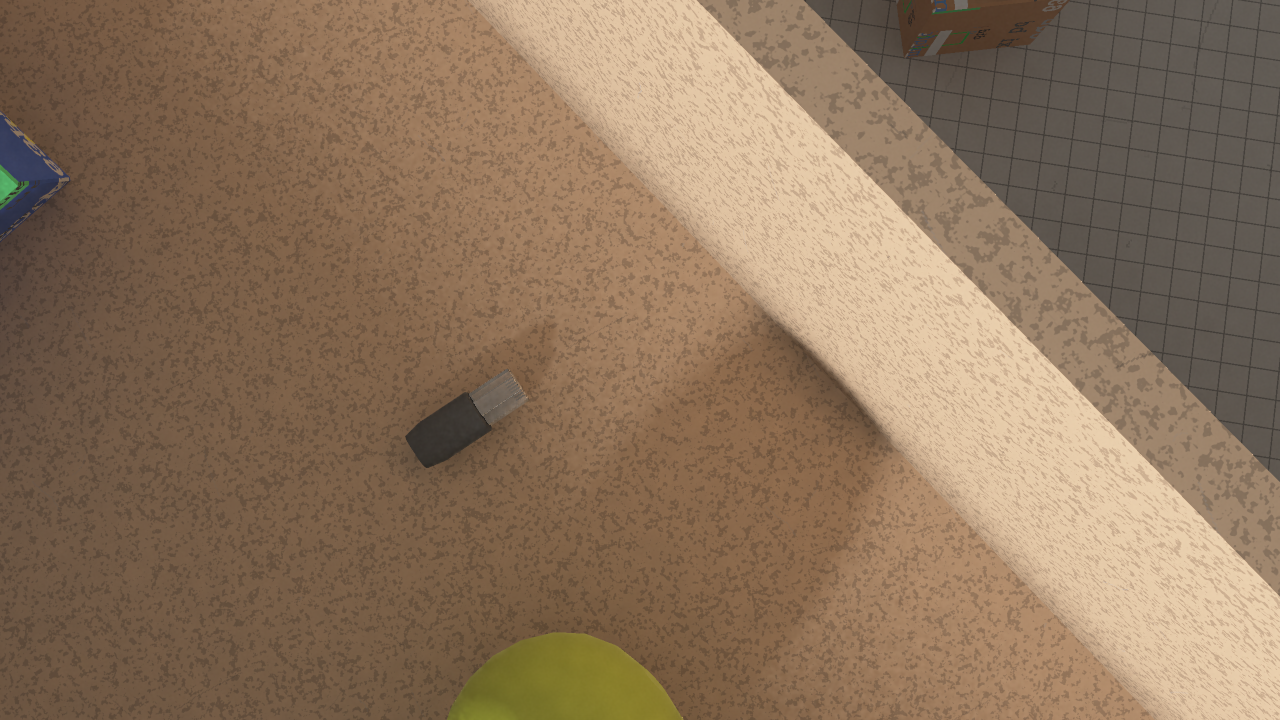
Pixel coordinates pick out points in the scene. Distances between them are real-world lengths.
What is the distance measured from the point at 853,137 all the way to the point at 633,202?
0.174m

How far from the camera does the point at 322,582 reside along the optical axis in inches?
13.76

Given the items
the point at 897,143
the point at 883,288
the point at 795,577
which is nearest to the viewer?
the point at 897,143

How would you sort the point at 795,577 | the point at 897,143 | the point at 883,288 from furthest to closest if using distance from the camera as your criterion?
the point at 795,577
the point at 883,288
the point at 897,143

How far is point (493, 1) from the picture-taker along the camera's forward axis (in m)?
0.336

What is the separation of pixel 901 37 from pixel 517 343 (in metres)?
0.164

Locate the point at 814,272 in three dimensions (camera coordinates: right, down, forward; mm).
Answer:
(43, -22, 270)

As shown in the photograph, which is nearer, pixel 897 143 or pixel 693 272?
pixel 897 143

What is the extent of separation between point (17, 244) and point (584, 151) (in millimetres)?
189

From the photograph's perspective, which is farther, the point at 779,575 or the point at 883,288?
the point at 779,575

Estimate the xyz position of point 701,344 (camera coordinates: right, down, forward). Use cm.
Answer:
(2.0, -0.5, 35.6)

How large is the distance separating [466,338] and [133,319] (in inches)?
4.31

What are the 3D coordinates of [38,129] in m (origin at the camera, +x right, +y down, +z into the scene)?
(-0.200, -0.077, 0.365)

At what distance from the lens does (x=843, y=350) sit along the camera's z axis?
308 mm

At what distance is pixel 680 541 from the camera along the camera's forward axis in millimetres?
350

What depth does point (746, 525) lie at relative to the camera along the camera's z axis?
1.150ft

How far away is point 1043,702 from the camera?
34.5cm

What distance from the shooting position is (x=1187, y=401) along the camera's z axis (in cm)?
18.7

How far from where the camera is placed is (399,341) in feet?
1.172

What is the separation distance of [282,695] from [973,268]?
0.262m

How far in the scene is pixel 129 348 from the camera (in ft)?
1.173

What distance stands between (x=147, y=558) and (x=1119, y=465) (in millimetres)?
292
